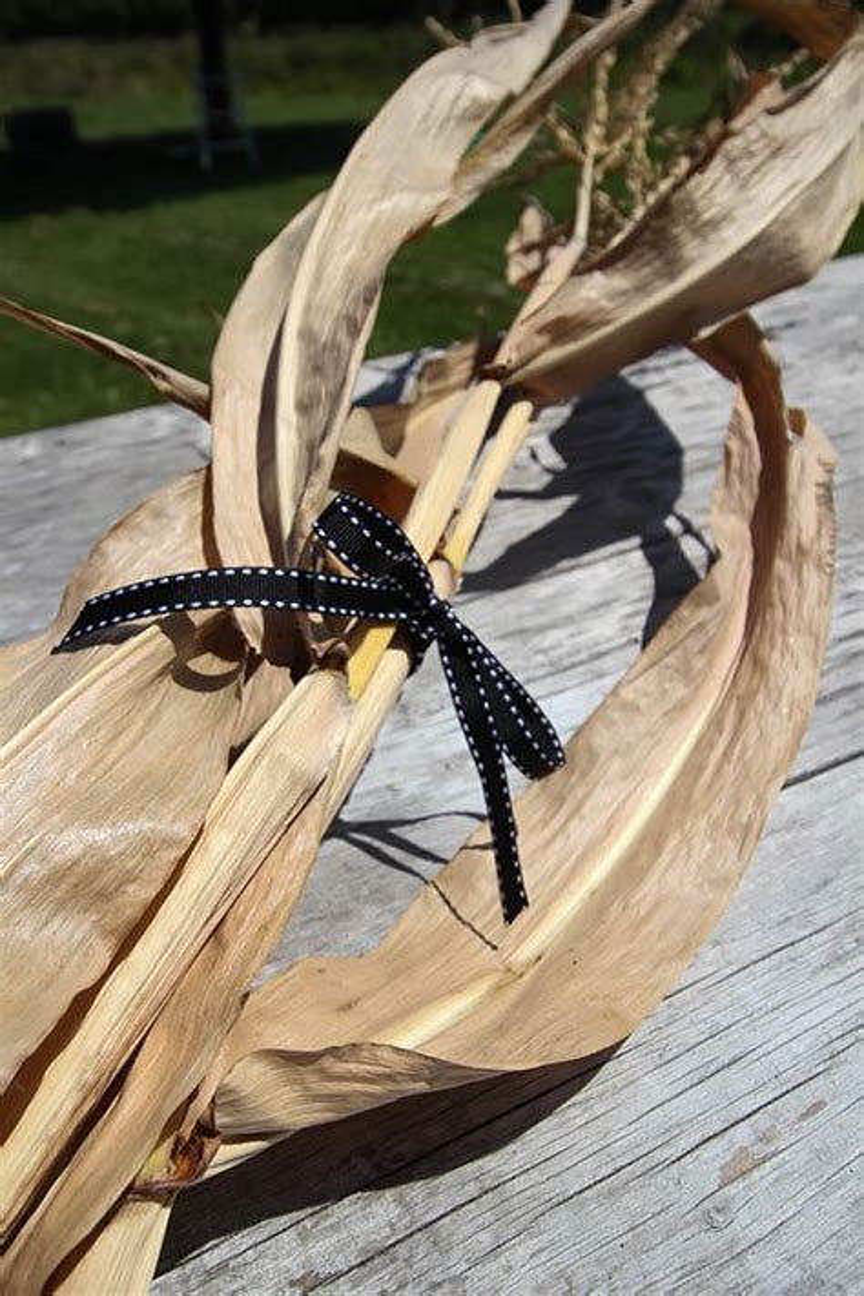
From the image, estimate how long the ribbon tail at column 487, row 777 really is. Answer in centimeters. 8.6 centimeters
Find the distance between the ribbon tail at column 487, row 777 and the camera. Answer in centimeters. 64.9 centimeters
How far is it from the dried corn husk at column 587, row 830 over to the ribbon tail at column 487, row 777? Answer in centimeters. 4.8 centimeters
